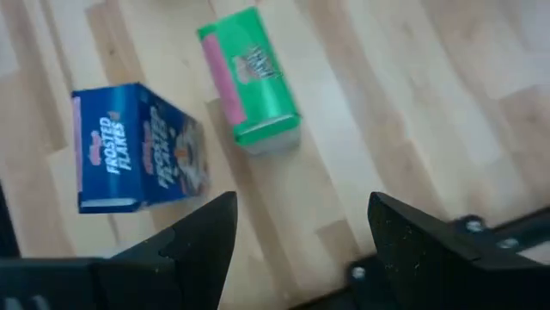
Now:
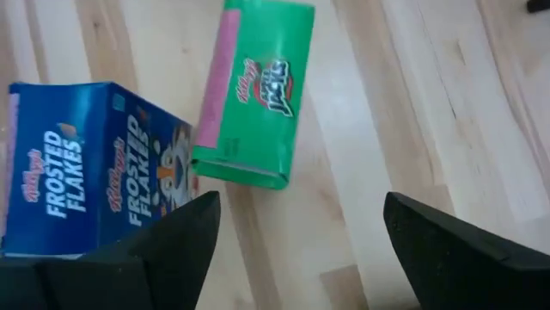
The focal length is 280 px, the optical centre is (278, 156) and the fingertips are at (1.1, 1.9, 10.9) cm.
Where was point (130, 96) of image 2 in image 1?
[150, 93]
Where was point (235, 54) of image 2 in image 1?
[225, 59]
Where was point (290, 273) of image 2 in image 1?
[291, 231]
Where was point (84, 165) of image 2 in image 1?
[127, 138]
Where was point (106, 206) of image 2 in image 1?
[143, 169]
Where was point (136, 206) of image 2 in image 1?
[162, 173]
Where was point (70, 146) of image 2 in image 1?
[116, 126]
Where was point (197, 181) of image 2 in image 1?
[206, 165]
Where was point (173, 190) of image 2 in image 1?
[187, 167]
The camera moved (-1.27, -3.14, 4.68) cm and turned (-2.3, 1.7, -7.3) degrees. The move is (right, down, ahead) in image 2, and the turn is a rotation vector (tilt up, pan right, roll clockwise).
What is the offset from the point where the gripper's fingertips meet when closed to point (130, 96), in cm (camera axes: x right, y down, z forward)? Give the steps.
Same point in image 1: (150, 93)
Lens distortion: small
Without the rotation = (150, 93) rotated by (2.3, -1.7, 7.3) degrees = (148, 63)
Disparity in y = 63 - 96 = -33 px
Pixels from centre = 63 - 156 = -93 px
Depth = (focal length * move down - pixels from centre * move ahead) / disparity = (280 * (-3.14) - (-93) * 4.68) / (-33) = (-879.2 - (-435.24)) / (-33) = -443.96 / (-33) = 13.5 cm
Right of the camera = (x - centre x) * depth / focal length = (130 - 278) * 13.5 / 280 = -7.1 cm
Down from the camera = (y - centre y) * depth / focal length = (96 - 156) * 13.5 / 280 = -2.9 cm
From the fingertips = (right, down, depth) - fingertips = (-7.1, -2.9, 13.5) - (1.1, 1.9, 10.9) = (-8.2, -4.8, 2.6) cm
Between the fingers? no
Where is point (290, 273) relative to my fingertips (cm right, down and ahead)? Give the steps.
Same point in image 1: (291, 231)
Lens distortion: small
Without the rotation = (291, 231) rotated by (2.3, -1.7, 7.3) degrees = (274, 220)
Disparity in y = 220 - 273 = -53 px
Pixels from centre = 220 - 156 = 64 px
Depth = (focal length * move down - pixels from centre * move ahead) / disparity = (280 * (-3.14) - 64 * 4.68) / (-53) = (-879.2 - 299.52) / (-53) = -1178.72 / (-53) = 22.2 cm
Right of the camera = (x - centre x) * depth / focal length = (290 - 278) * 22.2 / 280 = 1.0 cm
Down from the camera = (y - centre y) * depth / focal length = (273 - 156) * 22.2 / 280 = 9.3 cm
From the fingertips = (right, down, depth) - fingertips = (1.0, 9.3, 22.2) - (1.1, 1.9, 10.9) = (-0.1, 7.4, 11.3) cm
Between the fingers? no
